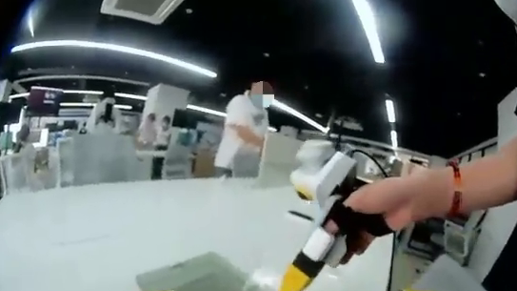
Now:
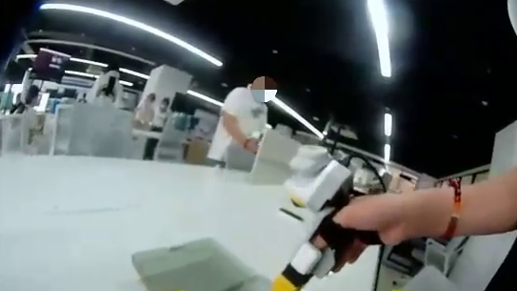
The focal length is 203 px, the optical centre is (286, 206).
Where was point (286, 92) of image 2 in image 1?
[286, 94]
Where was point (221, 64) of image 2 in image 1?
[216, 75]
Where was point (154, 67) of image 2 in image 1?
[150, 87]
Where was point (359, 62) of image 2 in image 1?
[351, 53]
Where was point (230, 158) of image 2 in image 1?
[236, 166]
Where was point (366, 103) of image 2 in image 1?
[365, 93]
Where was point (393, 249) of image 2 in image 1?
[412, 235]
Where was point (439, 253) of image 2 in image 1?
[458, 235]
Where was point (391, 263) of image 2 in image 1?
[412, 251]
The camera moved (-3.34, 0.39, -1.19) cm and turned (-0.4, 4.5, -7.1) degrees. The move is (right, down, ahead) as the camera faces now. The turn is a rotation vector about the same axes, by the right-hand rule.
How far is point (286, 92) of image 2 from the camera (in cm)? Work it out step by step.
Match in image 1: (286, 94)
Lens distortion: too large to triangulate
Depth by eye ≈ 433.5 cm
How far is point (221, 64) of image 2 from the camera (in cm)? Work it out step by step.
Match in image 1: (216, 75)
Lens distortion: too large to triangulate
Depth by eye ≈ 342.8 cm
